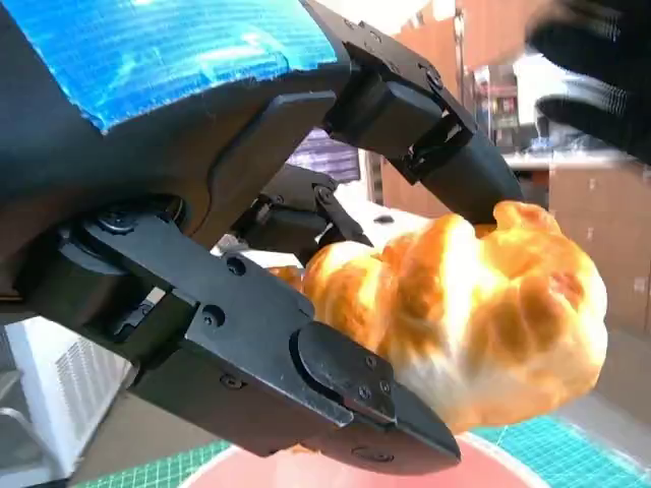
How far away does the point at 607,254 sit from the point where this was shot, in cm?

187 centimeters.

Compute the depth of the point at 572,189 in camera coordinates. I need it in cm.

209 centimeters.

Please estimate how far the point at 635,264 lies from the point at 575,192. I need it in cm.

49 centimeters.

